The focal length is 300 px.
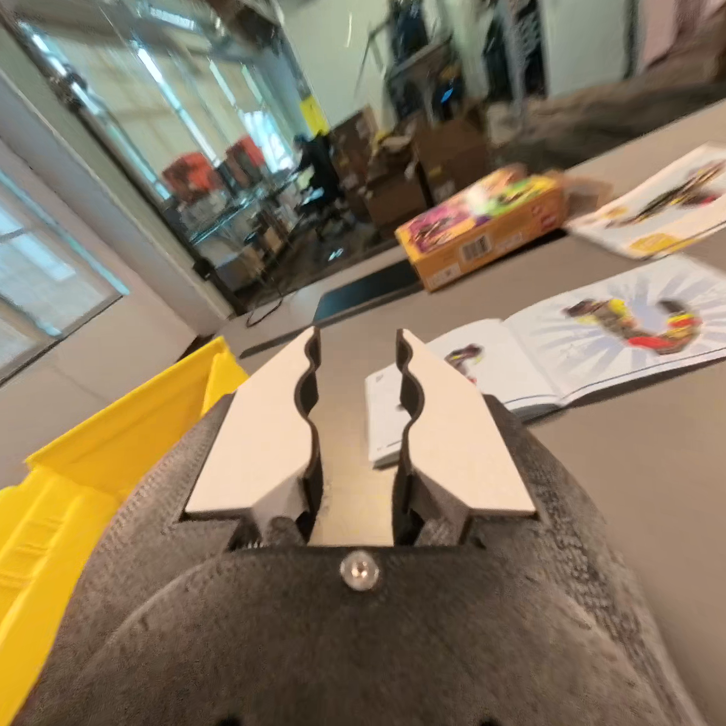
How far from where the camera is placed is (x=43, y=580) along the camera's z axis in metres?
0.23

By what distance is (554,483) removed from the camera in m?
0.07

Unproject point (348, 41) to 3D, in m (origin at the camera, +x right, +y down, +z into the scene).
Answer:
(-0.224, -4.832, 4.577)

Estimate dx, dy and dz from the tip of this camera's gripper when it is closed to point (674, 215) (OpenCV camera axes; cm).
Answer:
(26.9, -11.2, 11.1)

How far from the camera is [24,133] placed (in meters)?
2.22

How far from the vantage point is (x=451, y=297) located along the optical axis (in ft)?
1.11

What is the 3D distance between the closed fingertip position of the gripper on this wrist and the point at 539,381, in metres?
0.13

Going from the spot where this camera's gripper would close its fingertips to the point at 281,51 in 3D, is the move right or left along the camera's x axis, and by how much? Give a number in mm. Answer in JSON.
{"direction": "left", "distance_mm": 1286}

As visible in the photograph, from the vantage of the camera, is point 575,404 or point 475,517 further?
point 575,404

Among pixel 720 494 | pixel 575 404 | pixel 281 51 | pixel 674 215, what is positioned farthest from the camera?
pixel 281 51

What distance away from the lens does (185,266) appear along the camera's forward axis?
3.04 metres

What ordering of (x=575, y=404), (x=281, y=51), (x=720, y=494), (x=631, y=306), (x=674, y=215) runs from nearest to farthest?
(x=720, y=494), (x=575, y=404), (x=631, y=306), (x=674, y=215), (x=281, y=51)

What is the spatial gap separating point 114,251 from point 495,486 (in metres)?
3.69

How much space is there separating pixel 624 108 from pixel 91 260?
4505 millimetres

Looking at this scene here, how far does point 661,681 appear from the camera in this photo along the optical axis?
0.04 meters

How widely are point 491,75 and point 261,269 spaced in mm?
4769

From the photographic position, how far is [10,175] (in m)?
2.26

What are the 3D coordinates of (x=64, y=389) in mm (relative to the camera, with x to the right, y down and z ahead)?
(-2123, 190, 2168)

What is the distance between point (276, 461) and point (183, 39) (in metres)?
7.00

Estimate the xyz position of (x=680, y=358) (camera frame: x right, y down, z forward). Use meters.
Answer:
(0.187, -0.003, 0.179)

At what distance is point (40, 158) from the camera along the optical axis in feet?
7.59

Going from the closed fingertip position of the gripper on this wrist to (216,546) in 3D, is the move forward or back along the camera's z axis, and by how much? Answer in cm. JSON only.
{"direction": "back", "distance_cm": 9.6}

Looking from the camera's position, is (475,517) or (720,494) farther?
(720,494)

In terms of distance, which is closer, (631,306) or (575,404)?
(575,404)

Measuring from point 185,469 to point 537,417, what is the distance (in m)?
0.20

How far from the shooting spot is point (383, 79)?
190.02 inches

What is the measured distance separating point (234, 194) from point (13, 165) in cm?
181.0
